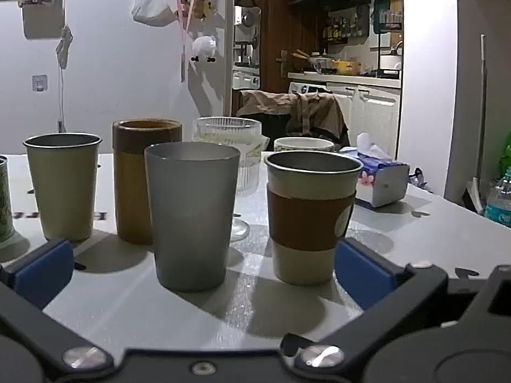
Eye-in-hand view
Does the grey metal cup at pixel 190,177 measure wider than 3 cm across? Yes.
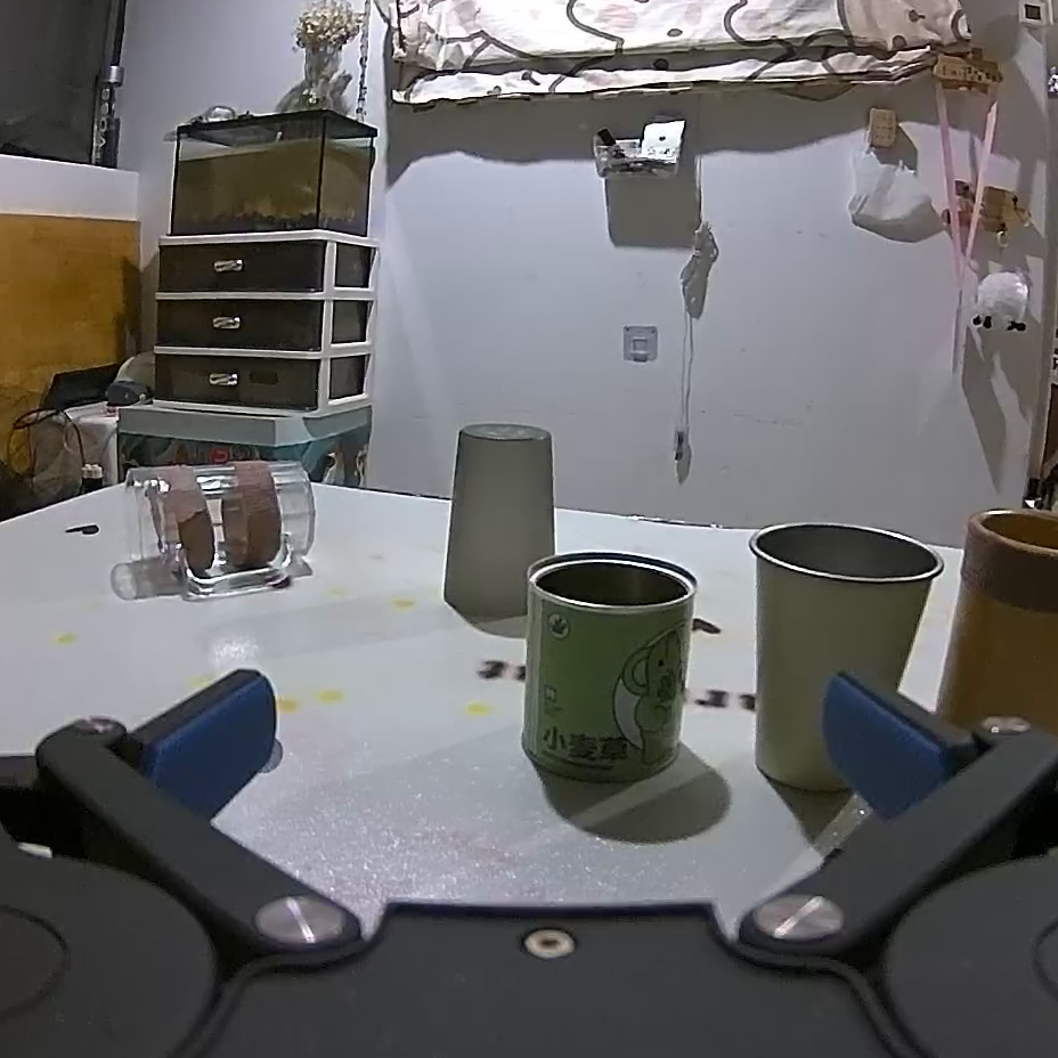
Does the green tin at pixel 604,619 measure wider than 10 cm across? No.
